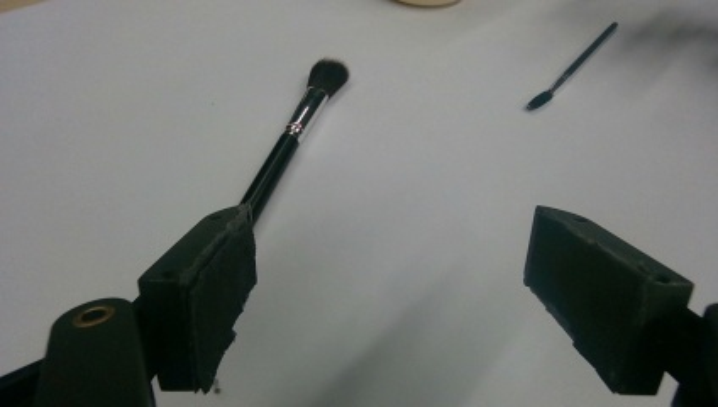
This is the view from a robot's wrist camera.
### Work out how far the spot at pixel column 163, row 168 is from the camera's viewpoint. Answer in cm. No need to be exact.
Somewhere near 21 centimeters.

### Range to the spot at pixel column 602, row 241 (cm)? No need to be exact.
8 centimeters, roughly.

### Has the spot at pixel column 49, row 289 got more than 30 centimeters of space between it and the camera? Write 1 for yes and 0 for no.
0

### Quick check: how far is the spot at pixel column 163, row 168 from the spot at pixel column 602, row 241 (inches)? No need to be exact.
Estimated: 8 inches.

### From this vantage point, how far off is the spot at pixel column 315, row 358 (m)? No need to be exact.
0.15 meters from the camera.

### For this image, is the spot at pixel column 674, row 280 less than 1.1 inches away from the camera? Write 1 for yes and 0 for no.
0

